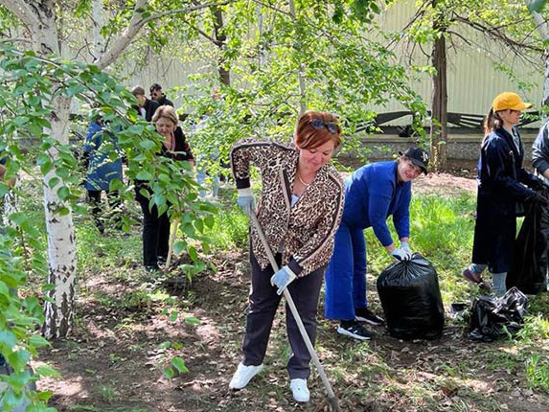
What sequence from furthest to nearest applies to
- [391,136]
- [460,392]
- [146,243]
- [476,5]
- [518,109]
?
[391,136], [476,5], [146,243], [518,109], [460,392]

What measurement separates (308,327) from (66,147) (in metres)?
1.67

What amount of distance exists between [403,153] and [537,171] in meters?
1.35

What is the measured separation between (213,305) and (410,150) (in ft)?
6.72

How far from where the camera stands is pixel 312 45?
4217 mm

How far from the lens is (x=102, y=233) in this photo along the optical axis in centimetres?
642

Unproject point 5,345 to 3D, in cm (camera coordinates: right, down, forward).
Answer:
(-55, 29, 117)

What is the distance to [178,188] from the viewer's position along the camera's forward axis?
6.08 feet

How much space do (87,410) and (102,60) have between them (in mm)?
2086

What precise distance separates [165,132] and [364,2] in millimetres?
2205

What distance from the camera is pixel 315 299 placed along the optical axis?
3.04 metres

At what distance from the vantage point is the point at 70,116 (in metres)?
3.66

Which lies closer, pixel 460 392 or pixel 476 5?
pixel 460 392

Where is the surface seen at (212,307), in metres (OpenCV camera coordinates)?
(-0.49, 0.80, 4.49)

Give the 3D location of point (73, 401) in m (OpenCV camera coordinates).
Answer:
(-1.08, 1.05, 3.03)

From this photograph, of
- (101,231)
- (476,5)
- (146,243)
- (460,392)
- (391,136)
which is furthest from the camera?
(391,136)

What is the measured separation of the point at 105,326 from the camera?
4.10m

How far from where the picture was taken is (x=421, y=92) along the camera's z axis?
45.3 ft

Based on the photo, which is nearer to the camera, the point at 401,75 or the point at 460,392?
the point at 460,392

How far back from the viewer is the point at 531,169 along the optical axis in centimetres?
1192

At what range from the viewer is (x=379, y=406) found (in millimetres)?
2942

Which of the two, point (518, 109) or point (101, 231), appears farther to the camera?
point (101, 231)

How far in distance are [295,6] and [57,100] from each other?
2.16 m
